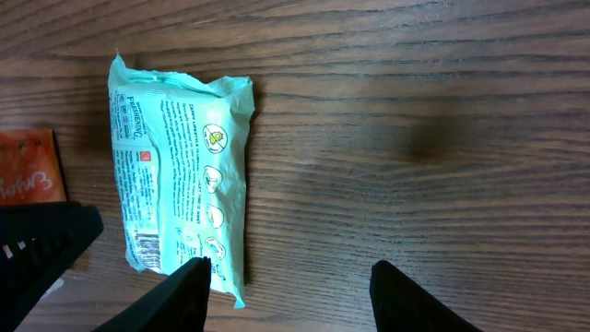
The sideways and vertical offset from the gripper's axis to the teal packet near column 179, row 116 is 5 cm left and 4 cm up.
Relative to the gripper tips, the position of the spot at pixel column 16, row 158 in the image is higher.
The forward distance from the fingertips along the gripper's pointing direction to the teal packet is 6 cm.
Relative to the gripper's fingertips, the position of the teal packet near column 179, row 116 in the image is higher.
